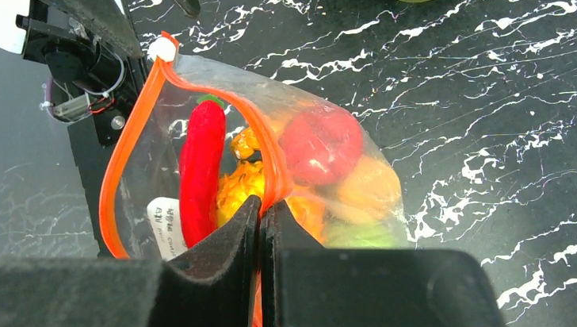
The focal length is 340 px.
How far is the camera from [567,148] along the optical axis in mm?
382

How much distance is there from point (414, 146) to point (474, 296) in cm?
39.6

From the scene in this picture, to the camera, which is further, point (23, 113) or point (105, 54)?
point (23, 113)

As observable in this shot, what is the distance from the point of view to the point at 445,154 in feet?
1.304

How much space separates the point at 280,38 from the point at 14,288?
1.537ft

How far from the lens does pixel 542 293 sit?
0.351 metres

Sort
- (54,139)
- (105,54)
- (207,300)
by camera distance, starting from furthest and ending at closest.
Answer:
(54,139)
(105,54)
(207,300)

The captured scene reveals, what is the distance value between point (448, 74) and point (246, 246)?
402mm

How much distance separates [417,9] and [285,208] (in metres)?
0.425

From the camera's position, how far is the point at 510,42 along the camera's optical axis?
0.420 m

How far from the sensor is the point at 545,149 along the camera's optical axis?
0.385 metres

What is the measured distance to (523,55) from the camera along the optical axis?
0.414 metres

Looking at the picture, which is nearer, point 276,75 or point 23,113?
point 276,75

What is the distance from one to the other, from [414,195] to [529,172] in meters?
0.126

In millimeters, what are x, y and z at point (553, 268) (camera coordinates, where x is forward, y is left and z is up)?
(355, -271, -108)

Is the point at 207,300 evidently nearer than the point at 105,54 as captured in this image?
Yes

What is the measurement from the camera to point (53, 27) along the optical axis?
0.345m

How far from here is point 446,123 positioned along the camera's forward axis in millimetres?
406

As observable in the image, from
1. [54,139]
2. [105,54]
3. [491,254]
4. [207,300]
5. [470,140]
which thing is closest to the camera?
[207,300]

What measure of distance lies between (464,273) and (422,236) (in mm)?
375

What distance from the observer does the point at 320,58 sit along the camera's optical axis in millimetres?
448

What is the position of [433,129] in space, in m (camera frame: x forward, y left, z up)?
(0.406, -0.171, 0.040)

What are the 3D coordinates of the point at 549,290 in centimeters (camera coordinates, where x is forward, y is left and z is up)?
(35.1, -26.4, -12.8)
